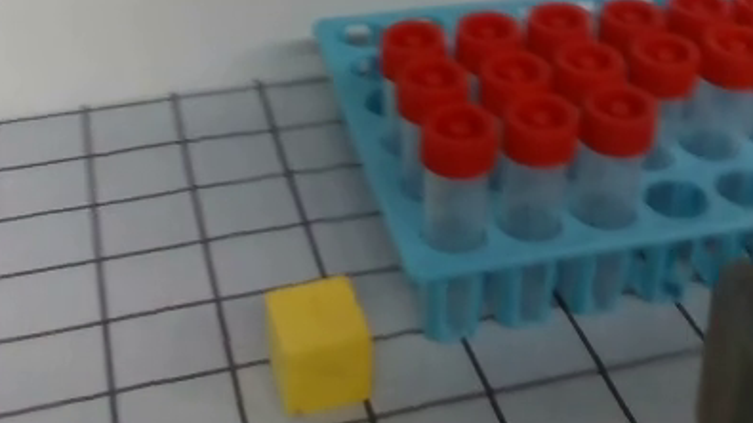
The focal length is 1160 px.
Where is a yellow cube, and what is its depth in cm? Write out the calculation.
Position in the image: (319, 343)
Endpoints: (306, 283), (333, 410)
Apparent size = √((333 − 306)² + (410 − 283)²) = 130 px
True size ≈ 5.2 cm
Distance from the camera = focal length × true size / apparent size = 1160 × 5.2 / 130 = 46.4 cm
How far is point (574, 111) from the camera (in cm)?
44.1
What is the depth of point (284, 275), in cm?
55.1
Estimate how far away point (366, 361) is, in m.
0.47
